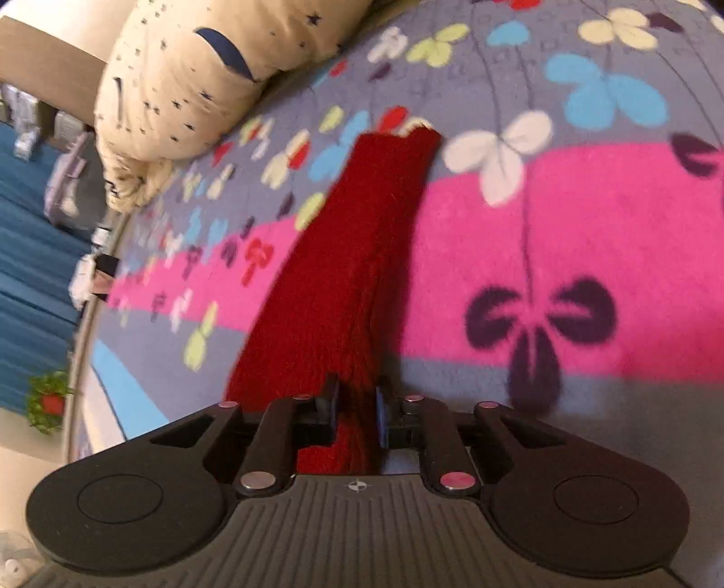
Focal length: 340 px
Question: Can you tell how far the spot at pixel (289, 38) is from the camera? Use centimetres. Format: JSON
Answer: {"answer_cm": 32.2}

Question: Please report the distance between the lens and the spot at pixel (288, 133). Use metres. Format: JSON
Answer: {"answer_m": 0.382}

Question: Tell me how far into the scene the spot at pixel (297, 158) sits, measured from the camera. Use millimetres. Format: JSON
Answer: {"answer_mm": 334}

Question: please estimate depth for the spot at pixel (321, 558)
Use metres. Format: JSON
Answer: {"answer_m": 0.038}

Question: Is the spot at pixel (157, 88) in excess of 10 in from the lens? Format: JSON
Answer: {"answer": true}

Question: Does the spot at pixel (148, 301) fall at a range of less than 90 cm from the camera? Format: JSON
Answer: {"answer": true}

